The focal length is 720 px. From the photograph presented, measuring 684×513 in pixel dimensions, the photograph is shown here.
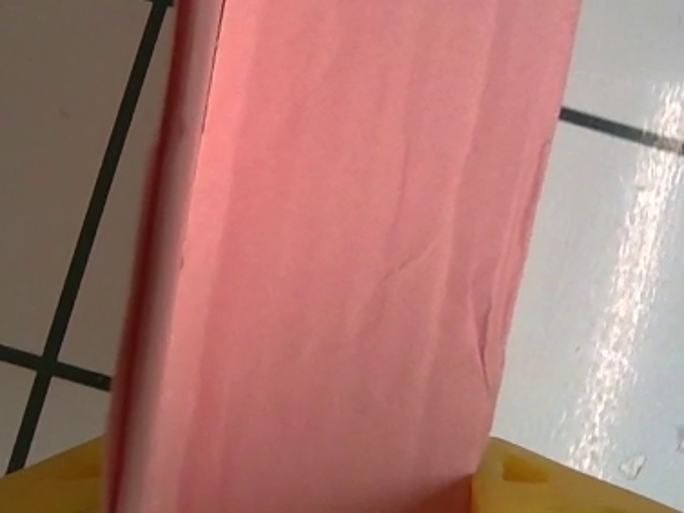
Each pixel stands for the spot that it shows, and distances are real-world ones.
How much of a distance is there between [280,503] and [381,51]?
0.048 metres

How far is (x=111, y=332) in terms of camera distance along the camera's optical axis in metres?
0.178

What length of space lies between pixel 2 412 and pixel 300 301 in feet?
0.435

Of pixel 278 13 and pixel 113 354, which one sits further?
pixel 113 354

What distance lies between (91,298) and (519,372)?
111 mm

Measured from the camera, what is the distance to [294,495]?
74 millimetres

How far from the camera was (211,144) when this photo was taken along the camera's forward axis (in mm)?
72

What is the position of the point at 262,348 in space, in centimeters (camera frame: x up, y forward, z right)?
(-0.9, 7.3, -0.8)

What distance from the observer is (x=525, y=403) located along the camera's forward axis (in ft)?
0.621

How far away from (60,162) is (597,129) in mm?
141

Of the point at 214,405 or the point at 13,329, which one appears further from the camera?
the point at 13,329

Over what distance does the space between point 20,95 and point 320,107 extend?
133 millimetres

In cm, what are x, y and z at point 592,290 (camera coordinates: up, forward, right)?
(-0.9, 19.2, 6.4)

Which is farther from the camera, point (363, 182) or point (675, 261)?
point (675, 261)

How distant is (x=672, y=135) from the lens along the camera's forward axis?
0.644 feet

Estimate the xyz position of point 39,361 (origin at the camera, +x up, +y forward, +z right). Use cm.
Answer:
(-2.7, 17.6, -7.6)

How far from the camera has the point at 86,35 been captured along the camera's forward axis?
0.180m

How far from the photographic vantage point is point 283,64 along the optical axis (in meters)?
0.073

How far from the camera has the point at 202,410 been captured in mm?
71

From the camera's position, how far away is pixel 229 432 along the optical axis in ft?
0.237

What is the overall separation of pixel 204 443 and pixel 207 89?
0.117ft
